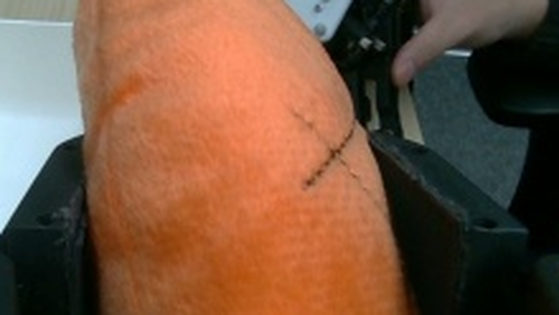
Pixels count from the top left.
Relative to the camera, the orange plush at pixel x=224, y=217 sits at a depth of 7.1 cm.
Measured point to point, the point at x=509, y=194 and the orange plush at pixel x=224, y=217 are 132.5 cm apart.
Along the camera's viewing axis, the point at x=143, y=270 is 7.1 cm out.
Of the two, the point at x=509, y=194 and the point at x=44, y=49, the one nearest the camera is the point at x=44, y=49.
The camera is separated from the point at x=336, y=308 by 7.2 cm.
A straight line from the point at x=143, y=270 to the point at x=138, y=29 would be 3.8 cm long.
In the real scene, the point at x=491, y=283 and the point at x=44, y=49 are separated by 32.3 cm, point to point.
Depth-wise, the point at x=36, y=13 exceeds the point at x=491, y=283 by 36.9 cm.
